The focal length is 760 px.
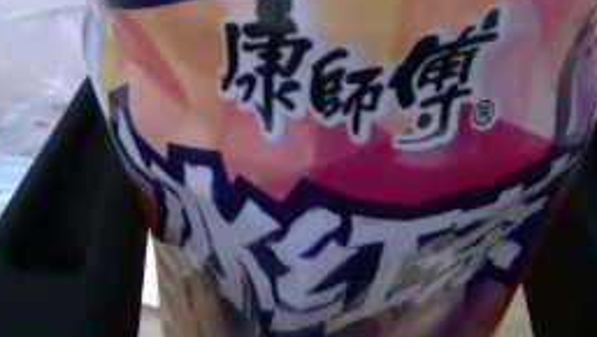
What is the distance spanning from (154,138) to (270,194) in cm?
1.3

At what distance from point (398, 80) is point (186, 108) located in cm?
2.0

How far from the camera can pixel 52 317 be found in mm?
76

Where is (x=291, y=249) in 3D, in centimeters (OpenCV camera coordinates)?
(-0.1, 0.8, 8.0)

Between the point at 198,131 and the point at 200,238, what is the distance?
15 millimetres

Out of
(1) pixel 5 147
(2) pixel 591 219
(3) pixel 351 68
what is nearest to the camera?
(3) pixel 351 68

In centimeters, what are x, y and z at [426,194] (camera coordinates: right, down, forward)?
(1.2, 0.2, 7.7)

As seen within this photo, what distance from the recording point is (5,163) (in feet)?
1.812

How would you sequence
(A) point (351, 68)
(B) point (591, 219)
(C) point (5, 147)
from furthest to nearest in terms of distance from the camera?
(C) point (5, 147), (B) point (591, 219), (A) point (351, 68)

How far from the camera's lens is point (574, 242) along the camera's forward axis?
9.2 cm

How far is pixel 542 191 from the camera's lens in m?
0.083

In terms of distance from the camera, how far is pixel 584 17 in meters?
0.071

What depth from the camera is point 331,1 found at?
6.2 cm

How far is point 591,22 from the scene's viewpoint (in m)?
0.072

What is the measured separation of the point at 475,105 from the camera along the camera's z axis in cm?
7.1

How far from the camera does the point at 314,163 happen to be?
0.073 meters

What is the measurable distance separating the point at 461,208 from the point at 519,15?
0.85 inches

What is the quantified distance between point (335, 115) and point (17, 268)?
0.126 ft

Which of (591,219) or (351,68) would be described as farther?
(591,219)

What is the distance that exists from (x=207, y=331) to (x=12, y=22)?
2.110ft

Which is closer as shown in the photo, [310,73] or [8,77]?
[310,73]

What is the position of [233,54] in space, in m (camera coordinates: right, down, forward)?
(-0.006, -0.010, 0.067)
